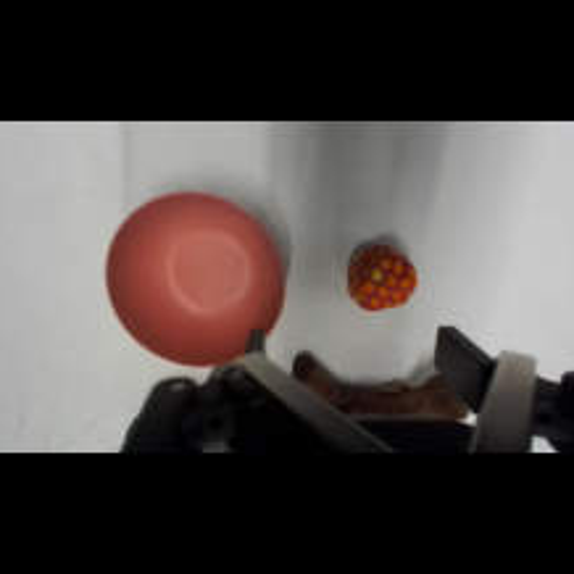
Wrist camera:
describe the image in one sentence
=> A gripper hovers over a white surface with an empty pinkish-red bowl on the left, a small orange and dark red patterned round object on the right, and a brown object partly hidden behind the gripper.
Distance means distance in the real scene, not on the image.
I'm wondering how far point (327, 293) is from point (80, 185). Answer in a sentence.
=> The distance is about 29.3 centimetres.
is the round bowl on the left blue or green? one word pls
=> Pink
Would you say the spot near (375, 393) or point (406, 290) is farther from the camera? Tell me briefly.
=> The spot near (375, 393), by depth.
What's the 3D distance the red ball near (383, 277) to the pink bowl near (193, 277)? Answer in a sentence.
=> They're about 20.5 centimetres apart.
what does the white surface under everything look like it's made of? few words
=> White cloth, by the look of it
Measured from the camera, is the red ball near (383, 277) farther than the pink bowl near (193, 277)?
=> No.
